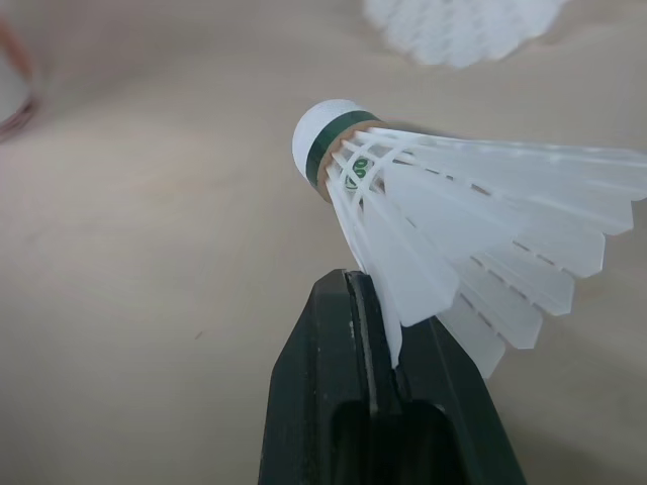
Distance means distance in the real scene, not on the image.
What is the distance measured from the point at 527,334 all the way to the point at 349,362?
0.198 ft

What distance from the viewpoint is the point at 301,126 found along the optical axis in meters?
0.120

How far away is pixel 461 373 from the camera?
62 mm

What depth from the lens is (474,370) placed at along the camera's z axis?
0.063 metres

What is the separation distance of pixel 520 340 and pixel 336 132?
7.2cm

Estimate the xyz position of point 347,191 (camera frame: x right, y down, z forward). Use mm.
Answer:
(6, -14, 102)

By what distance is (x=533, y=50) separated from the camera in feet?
0.490

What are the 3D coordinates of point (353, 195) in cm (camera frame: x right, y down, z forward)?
(0.8, -1.3, 10.2)

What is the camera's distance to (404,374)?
2.40 inches

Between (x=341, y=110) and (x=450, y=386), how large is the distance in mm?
83

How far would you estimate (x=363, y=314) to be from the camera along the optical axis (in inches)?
2.70

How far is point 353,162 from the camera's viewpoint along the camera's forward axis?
0.103 m

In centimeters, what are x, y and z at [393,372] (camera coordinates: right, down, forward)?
(1.1, 2.0, 6.1)

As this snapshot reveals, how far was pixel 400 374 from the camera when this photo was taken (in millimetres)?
61

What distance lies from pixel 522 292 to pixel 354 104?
0.232ft

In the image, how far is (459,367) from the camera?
6.3cm
